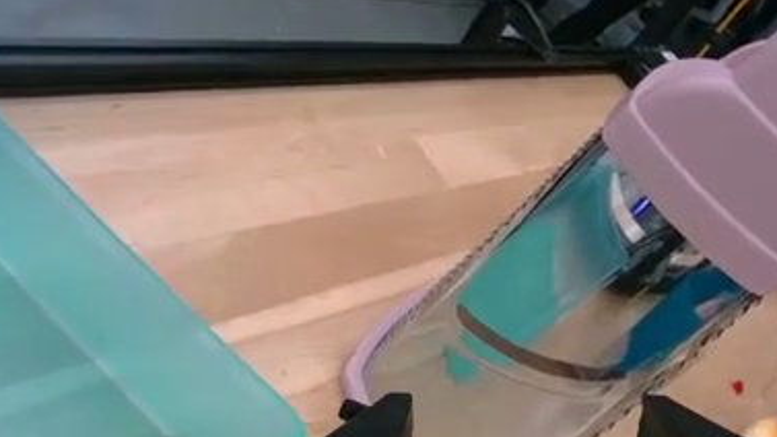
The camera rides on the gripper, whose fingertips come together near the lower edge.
- end effector aim correction toward the pink-handled grater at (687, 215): 58 mm right / 12 mm up.
- side offset from the fingertips to the teal bin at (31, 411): 172 mm left.
- approach-axis distance from the jaw tips to the pink-handled grater: 103 mm.
- forward gripper travel left to the teal bin: 123 mm.
